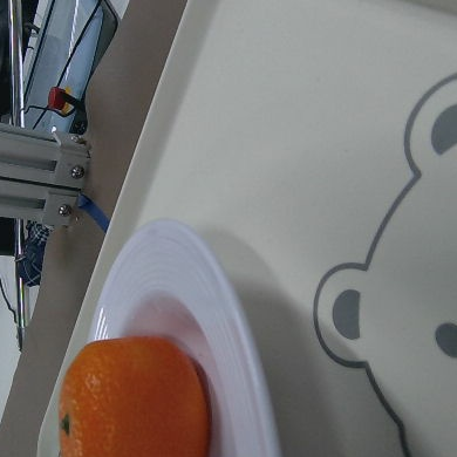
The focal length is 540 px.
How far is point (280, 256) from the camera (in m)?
0.22
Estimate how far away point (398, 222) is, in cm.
17.6
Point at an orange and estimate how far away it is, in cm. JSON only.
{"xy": [132, 400], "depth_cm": 19.4}
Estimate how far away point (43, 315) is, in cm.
45.8
